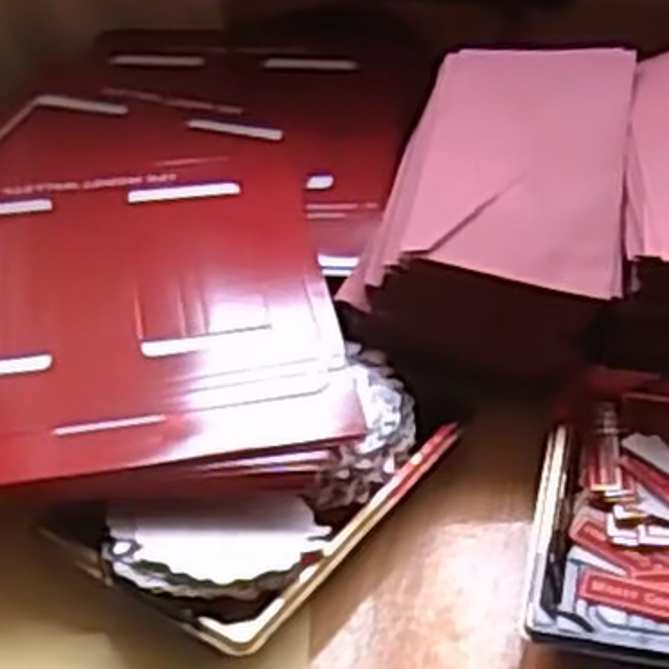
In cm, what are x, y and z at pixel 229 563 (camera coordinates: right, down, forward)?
(-4.0, 8.7, 46.3)

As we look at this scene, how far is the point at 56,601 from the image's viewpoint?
1.603 ft

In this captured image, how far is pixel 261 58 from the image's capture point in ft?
2.585

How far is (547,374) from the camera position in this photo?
553 millimetres

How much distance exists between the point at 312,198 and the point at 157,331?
149mm

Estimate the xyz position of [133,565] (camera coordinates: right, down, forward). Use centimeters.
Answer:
(-7.6, 8.8, 46.5)

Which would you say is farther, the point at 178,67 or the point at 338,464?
the point at 178,67

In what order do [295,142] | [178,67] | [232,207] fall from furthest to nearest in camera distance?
[178,67]
[295,142]
[232,207]

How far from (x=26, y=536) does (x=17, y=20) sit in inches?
17.07

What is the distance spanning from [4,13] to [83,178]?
0.207 metres

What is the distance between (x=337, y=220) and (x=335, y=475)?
0.184 meters

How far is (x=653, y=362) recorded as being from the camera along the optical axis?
1.790 ft

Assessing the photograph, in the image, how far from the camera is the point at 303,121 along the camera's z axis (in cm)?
72.7

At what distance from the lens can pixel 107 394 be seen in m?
0.524

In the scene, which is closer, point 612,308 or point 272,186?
point 612,308

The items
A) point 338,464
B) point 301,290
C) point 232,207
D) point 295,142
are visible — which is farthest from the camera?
point 295,142

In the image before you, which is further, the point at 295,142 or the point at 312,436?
the point at 295,142

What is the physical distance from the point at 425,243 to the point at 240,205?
14.2 centimetres

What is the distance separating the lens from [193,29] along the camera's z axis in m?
0.824

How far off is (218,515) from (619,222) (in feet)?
0.737

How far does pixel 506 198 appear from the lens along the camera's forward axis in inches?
22.05

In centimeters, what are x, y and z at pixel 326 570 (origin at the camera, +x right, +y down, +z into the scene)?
(-0.3, 9.3, 47.8)

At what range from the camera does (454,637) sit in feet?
1.555
